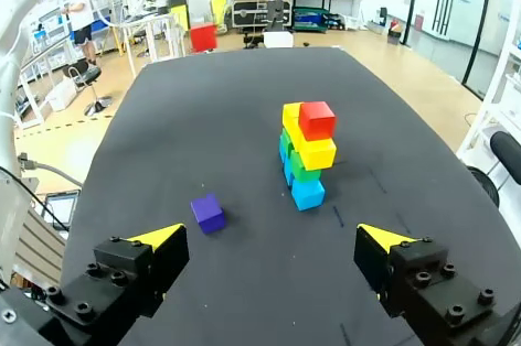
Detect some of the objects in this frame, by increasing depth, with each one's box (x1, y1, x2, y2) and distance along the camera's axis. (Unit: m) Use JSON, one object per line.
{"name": "red cube", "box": [298, 101, 337, 141], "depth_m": 0.228}
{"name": "yellow cube", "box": [295, 137, 337, 171], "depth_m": 0.239}
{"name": "purple cube", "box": [191, 194, 226, 234], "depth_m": 0.240}
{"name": "green cube", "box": [290, 150, 321, 182], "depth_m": 0.266}
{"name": "blue cube", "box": [291, 179, 325, 212], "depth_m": 0.266}
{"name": "yellow cube", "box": [283, 102, 305, 152], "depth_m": 0.289}

